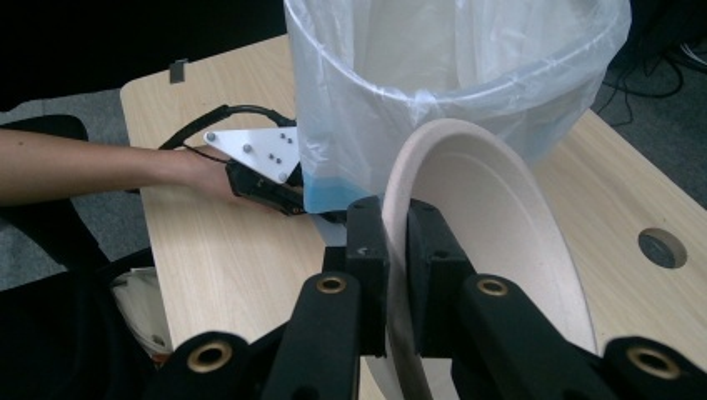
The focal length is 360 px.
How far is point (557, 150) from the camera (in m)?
0.469
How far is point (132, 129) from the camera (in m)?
0.498
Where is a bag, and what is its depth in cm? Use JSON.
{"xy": [492, 62], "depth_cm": 33.2}
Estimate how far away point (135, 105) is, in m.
0.520
